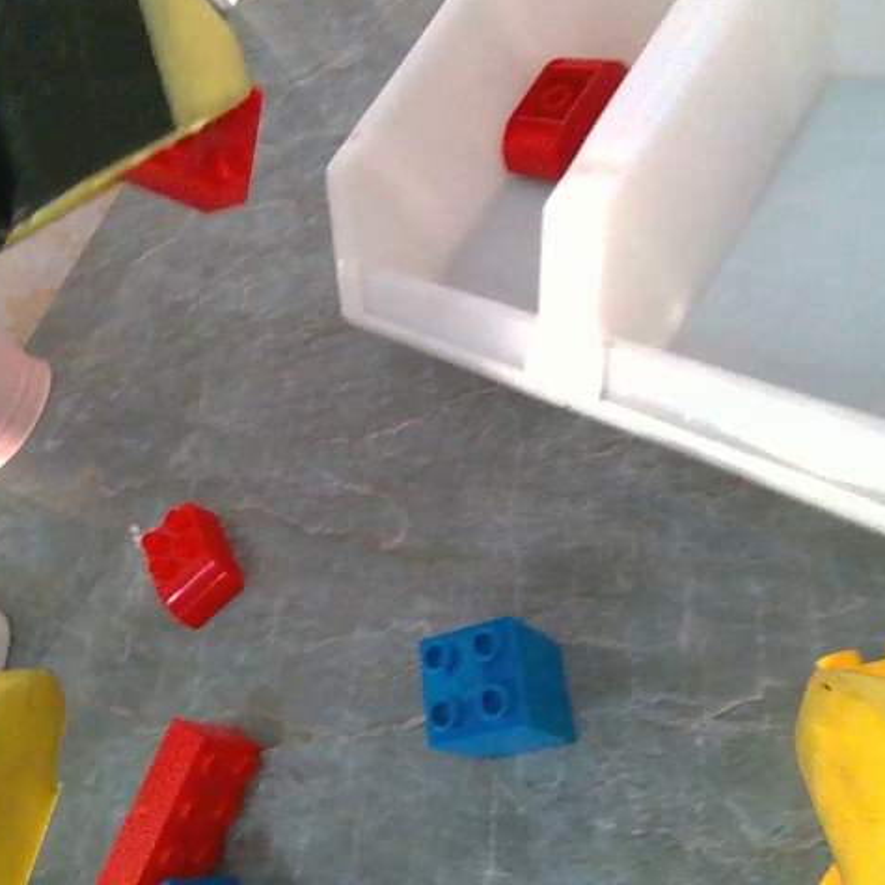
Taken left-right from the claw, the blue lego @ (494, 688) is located 17 millimeters right.
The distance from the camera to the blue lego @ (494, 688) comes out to 200 millimeters.
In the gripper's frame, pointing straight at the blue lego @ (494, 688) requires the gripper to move down.
